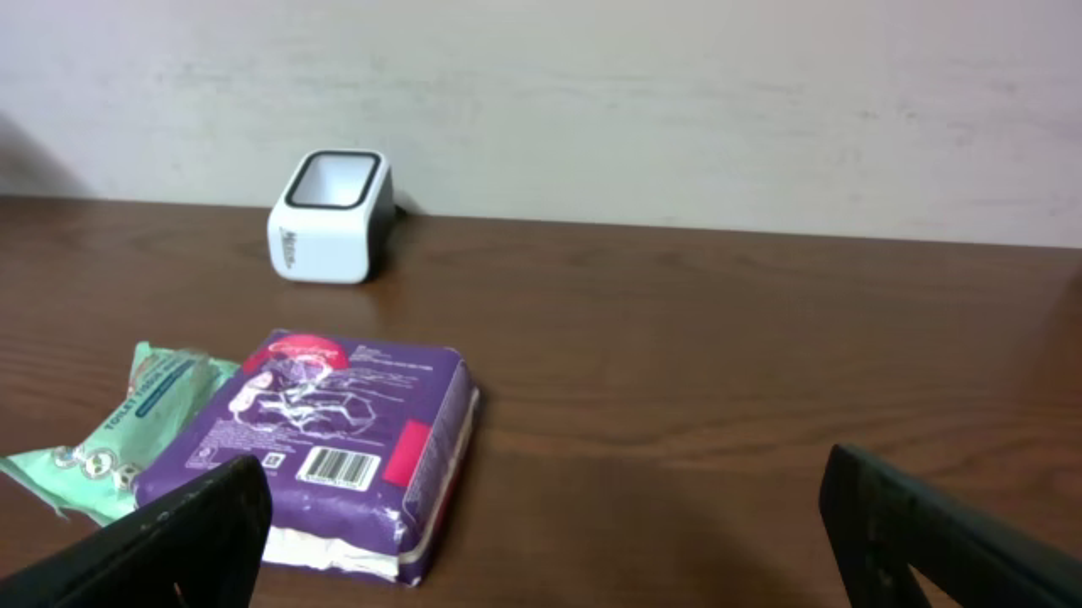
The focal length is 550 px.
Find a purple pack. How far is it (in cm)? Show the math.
Pixel: (347, 411)
Edges: (187, 429), (456, 470)
Size in the image = √((456 - 187)² + (470 - 429)²) = 272 px
True size ≈ 12.6 cm
Distance = focal length · true size / size in the image = 550 · 12.6 / 272 = 25.5 cm
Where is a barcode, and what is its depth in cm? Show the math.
Pixel: (335, 466)
Edges: (304, 462), (374, 474)
Size in the image = √((374 - 304)² + (474 - 462)²) = 71 px
True size ≈ 3.1 cm
Distance = focal length · true size / size in the image = 550 · 3.1 / 71 = 24.0 cm
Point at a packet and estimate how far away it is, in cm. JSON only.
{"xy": [80, 475], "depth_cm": 25.2}
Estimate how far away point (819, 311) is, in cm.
44.6
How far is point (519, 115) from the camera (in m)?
0.540
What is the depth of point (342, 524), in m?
0.225
